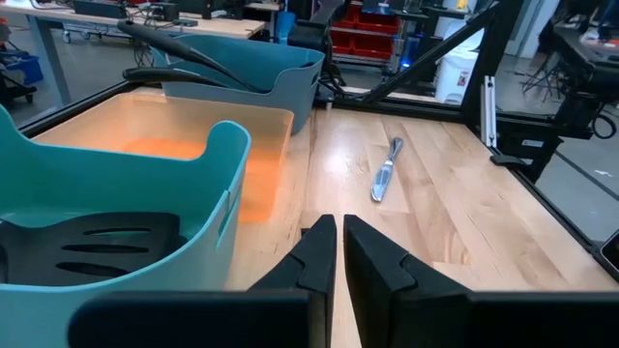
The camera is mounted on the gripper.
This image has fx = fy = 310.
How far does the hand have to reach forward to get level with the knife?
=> roughly 33 cm
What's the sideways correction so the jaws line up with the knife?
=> right: 9 cm
